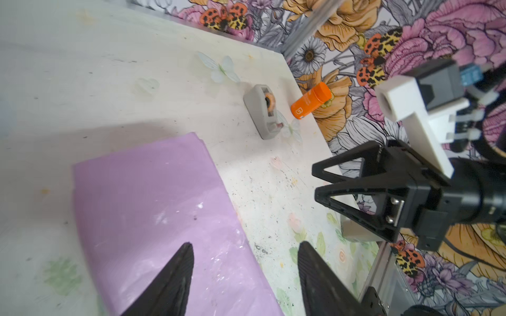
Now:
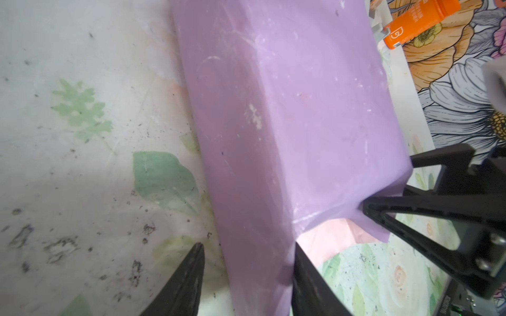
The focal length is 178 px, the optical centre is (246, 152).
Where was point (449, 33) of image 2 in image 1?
[339, 100]
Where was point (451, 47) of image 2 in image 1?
[342, 109]
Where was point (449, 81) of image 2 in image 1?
[347, 132]
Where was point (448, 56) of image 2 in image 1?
[342, 115]
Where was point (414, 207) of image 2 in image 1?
moved
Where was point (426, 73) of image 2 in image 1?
[332, 126]
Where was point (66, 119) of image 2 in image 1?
[54, 284]
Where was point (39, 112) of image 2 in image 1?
[38, 286]
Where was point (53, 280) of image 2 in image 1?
out of view
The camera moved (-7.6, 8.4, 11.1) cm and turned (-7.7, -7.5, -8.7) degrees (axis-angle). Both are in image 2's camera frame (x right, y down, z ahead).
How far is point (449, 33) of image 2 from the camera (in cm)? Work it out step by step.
Match in image 1: (339, 100)
Lens distortion: small, but non-square pixels can throw off triangulation
Depth: about 44.9 cm
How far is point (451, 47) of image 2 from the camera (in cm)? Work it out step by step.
Match in image 1: (342, 109)
Lens distortion: small, but non-square pixels can throw off triangulation
Depth: about 44.9 cm
